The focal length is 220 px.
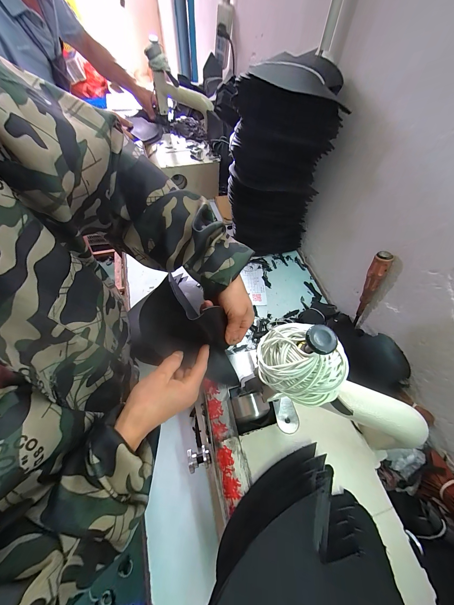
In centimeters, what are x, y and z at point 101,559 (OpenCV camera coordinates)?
(-14.2, 28.9, 24.8)

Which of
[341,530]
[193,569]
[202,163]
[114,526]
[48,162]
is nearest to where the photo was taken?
[48,162]

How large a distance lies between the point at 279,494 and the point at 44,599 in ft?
0.78

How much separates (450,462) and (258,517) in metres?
0.39

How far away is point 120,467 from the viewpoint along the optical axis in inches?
8.67

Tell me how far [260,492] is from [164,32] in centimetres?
302.0

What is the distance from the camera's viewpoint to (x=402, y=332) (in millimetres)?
429

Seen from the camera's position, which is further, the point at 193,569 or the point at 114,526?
the point at 193,569

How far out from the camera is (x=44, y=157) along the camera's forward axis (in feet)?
0.63

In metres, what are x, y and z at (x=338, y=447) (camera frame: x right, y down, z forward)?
(0.162, 0.211, 0.321)

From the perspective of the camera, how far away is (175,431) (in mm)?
446

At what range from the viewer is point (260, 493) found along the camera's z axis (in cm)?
28.0

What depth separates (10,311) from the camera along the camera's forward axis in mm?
188

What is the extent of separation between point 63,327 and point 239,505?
0.30 metres

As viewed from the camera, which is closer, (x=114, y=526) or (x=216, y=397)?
(x=114, y=526)

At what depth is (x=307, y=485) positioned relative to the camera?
0.27 meters

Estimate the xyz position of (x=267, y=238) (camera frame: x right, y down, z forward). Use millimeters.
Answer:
(116, -181, 623)

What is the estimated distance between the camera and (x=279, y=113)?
39.3 centimetres

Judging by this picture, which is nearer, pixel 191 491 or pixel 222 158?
pixel 191 491

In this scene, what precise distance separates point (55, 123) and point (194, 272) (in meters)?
0.20

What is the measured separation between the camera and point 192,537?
0.38m

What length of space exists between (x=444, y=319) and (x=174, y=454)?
530mm

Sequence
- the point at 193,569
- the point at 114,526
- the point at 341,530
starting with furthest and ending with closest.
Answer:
the point at 193,569
the point at 341,530
the point at 114,526
